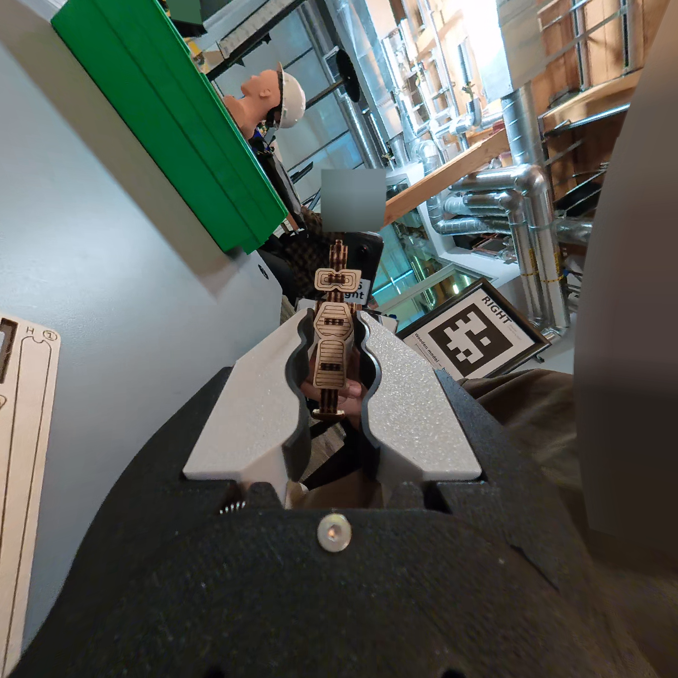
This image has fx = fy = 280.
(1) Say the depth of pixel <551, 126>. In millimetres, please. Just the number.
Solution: 2409
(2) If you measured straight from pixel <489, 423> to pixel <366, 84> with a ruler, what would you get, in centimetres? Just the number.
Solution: 563.1
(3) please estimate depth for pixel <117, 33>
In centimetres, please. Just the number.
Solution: 29.2
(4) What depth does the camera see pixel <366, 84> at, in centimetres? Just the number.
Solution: 421.6
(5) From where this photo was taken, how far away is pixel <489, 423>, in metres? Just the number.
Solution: 0.075
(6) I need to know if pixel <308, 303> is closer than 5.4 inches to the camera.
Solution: No.
